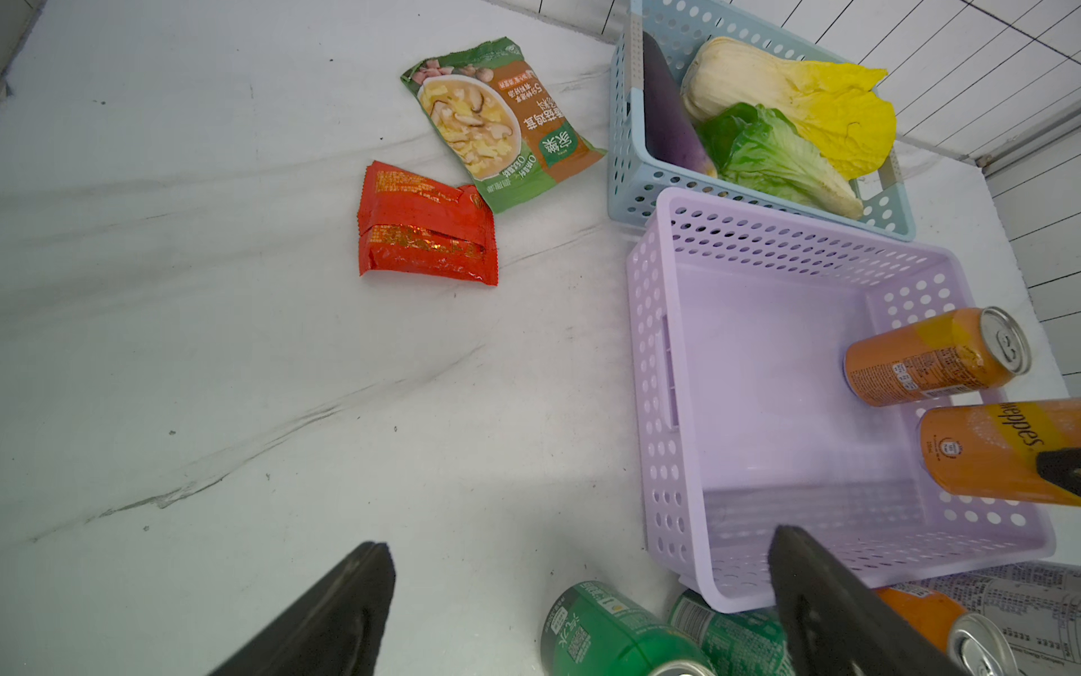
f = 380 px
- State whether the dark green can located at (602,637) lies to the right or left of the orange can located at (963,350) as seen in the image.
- left
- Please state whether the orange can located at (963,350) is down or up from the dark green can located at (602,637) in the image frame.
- up
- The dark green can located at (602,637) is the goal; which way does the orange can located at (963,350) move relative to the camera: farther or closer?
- closer
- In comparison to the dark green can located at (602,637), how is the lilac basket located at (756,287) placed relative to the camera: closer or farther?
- farther
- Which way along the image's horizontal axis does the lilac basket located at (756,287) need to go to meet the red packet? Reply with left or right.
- left
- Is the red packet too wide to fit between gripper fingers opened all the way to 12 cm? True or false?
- false
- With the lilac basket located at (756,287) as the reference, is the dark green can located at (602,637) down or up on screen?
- down
